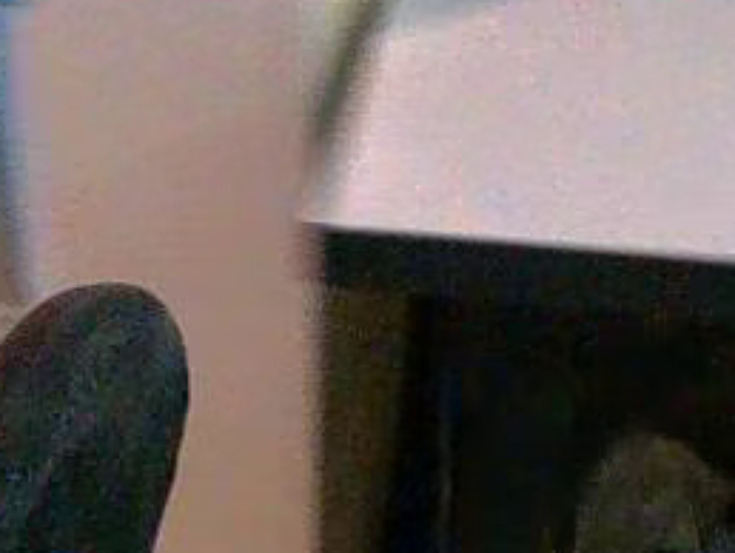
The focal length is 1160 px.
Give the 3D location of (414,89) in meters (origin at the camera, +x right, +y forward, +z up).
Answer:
(0.017, 0.391, 0.063)

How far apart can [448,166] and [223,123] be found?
0.098 metres

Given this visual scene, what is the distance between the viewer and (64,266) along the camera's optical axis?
43.8 centimetres

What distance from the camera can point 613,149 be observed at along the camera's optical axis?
1.154ft

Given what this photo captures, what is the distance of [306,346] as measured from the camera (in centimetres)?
44.1

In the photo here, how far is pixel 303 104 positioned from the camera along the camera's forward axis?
394 millimetres

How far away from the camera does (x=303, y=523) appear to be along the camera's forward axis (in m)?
0.484

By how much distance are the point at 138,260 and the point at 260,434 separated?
0.282 ft

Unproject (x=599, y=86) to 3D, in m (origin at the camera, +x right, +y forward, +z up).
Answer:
(0.082, 0.399, 0.066)

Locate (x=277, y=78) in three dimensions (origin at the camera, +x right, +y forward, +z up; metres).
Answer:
(-0.029, 0.390, 0.066)

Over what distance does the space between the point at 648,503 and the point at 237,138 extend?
1.859 feet

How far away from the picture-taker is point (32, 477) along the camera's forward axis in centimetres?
7.1

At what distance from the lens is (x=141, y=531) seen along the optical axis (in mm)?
88

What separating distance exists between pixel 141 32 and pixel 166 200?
0.199 ft

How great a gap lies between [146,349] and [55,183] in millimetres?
343

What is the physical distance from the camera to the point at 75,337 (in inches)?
3.47

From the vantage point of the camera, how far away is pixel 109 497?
0.081m
